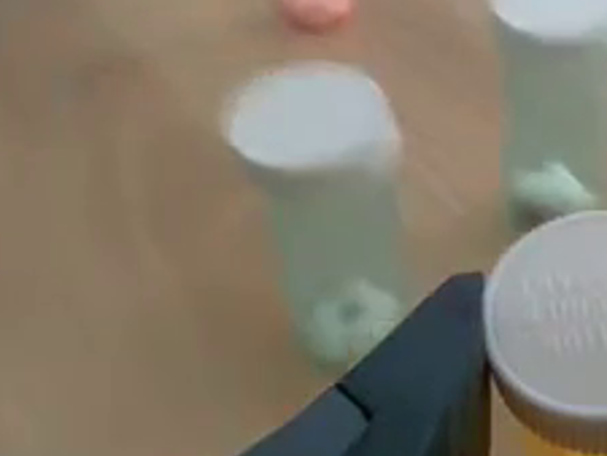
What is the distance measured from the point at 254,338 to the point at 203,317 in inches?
0.53

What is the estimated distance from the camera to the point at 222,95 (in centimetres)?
26.1

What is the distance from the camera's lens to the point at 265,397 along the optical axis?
0.187 m

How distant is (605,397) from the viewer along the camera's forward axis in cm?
8.2

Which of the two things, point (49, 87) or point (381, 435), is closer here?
point (381, 435)

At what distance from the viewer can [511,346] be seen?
87 mm

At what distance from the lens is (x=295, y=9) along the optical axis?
27.0cm

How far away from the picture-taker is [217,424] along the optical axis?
185mm

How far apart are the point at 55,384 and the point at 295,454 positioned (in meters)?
0.141

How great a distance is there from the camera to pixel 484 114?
9.42 inches

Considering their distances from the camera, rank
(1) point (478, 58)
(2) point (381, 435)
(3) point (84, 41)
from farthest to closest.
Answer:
(3) point (84, 41), (1) point (478, 58), (2) point (381, 435)

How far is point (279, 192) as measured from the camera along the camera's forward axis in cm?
14.5

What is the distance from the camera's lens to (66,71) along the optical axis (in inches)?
10.97

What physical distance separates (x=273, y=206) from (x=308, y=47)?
13.4cm

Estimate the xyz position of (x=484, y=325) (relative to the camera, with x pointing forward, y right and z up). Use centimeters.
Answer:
(8.9, 1.8, -1.0)

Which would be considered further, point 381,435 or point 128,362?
point 128,362

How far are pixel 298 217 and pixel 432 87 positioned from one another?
11.6 cm

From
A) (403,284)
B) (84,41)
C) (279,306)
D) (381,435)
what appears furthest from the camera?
(84,41)

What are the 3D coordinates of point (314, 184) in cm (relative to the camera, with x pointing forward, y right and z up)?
(14.1, 0.2, 0.7)

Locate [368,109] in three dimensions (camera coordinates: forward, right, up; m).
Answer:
(0.145, 0.011, 0.020)

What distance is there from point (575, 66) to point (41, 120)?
0.522 ft

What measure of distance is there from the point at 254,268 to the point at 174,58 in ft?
0.303

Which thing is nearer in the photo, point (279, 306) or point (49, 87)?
point (279, 306)
